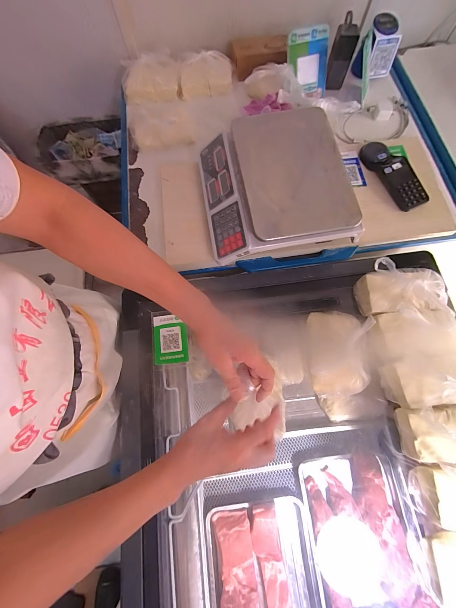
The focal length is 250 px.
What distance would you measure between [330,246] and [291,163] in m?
0.212

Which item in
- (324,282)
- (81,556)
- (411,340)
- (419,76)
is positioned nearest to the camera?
(81,556)

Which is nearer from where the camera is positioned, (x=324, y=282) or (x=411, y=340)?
(x=411, y=340)

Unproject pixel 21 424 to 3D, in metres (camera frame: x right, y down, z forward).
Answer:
(-0.232, 0.135, 0.280)

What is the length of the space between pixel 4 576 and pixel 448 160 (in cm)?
122.1

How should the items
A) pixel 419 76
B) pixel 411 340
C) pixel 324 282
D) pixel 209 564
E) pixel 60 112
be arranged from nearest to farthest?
pixel 411 340, pixel 324 282, pixel 209 564, pixel 419 76, pixel 60 112

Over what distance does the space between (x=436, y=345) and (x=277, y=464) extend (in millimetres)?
608

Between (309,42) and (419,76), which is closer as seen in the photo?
(309,42)

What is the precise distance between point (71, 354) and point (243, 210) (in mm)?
429

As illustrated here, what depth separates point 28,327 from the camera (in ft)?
0.992

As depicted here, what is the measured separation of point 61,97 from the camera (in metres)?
0.919

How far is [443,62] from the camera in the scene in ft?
2.845

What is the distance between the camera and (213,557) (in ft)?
2.415

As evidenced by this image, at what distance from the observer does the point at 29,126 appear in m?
0.974

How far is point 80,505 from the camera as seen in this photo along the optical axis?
1.029 feet

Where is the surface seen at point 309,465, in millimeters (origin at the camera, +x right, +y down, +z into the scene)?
(260, 518, 800)

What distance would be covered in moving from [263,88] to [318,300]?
665 mm

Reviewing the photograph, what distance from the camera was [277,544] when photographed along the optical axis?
2.308 ft

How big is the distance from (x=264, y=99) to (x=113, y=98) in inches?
22.32

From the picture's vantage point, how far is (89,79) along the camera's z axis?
86.8cm

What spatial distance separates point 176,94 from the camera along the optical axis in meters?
0.772

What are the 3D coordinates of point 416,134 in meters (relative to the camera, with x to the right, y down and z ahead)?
(0.549, -0.495, 0.727)
